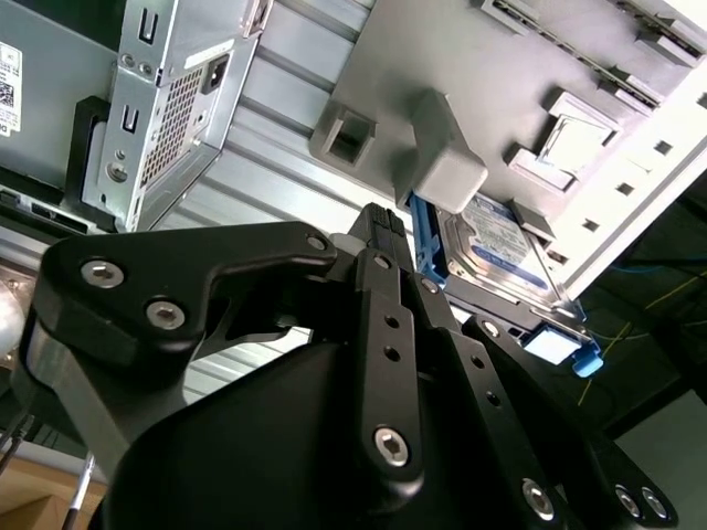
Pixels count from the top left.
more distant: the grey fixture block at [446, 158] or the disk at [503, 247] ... The disk.
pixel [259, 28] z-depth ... 29 centimeters.
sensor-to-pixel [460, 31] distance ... 30 centimeters.
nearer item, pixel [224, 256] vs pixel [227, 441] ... Pixel [227, 441].
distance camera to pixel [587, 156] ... 33 centimeters.
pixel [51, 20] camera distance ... 17 centimeters.
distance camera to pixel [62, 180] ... 21 centimeters.
